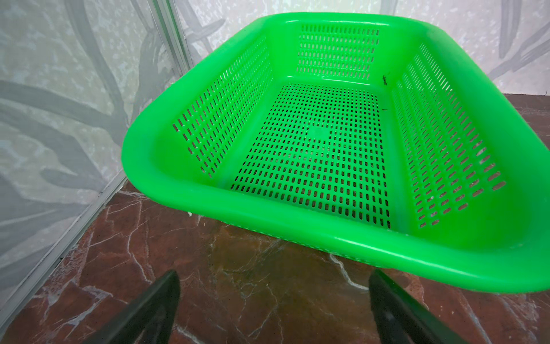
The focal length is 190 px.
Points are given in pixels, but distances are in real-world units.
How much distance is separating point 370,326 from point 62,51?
1.359ft

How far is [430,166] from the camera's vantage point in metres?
0.181

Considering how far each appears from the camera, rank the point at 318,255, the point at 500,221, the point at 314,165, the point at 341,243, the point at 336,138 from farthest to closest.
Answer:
the point at 336,138
the point at 314,165
the point at 318,255
the point at 500,221
the point at 341,243

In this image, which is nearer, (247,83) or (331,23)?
(247,83)

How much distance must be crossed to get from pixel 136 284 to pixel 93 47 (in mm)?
296

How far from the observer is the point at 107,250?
0.184 m

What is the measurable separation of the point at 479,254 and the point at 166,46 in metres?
0.500

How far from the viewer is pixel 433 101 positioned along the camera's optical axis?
0.678 feet

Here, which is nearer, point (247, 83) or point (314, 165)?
point (314, 165)

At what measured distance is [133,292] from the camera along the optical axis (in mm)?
161

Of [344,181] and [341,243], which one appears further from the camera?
[344,181]

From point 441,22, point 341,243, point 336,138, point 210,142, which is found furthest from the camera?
point 441,22

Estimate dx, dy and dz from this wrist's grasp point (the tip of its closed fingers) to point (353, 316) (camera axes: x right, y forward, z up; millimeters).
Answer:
(61, 52, -52)

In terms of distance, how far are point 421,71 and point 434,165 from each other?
14.2cm

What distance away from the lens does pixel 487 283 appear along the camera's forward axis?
7.3cm

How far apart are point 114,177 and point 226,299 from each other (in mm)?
278

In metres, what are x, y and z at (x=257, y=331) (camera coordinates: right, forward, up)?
(-0.013, 0.142, -0.110)

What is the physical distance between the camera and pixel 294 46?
1.152 ft

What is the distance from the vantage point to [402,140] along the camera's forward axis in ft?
0.790

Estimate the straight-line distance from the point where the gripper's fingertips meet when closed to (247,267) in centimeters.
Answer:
8.4

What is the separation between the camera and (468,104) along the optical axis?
0.158 metres

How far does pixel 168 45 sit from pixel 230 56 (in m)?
0.245

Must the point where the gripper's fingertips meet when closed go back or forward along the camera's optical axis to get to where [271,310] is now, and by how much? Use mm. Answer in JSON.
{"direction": "forward", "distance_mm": 56}

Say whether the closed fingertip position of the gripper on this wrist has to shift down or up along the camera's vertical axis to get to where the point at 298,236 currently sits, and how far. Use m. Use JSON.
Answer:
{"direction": "up", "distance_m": 0.023}

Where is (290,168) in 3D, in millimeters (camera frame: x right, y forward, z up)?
(20, 233, 3)

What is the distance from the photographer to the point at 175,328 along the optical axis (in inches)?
5.70

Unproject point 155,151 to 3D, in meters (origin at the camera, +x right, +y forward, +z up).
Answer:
(-0.084, 0.138, 0.013)
